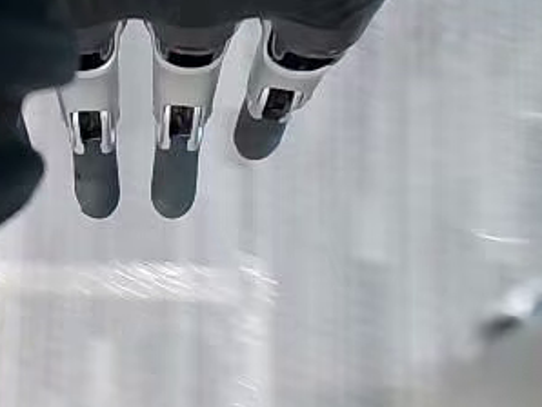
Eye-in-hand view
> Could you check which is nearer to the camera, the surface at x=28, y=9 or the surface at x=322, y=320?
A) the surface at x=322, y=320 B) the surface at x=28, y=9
B
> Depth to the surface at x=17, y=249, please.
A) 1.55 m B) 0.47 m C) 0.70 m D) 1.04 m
C
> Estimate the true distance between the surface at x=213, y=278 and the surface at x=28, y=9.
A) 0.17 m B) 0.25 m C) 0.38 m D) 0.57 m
D
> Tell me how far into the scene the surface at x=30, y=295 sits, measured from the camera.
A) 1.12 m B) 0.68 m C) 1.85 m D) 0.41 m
B
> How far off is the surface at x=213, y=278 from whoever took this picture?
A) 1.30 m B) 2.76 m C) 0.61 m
C
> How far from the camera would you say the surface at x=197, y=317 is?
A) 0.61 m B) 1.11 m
A
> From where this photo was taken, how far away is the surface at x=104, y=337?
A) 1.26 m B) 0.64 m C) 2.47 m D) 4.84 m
B
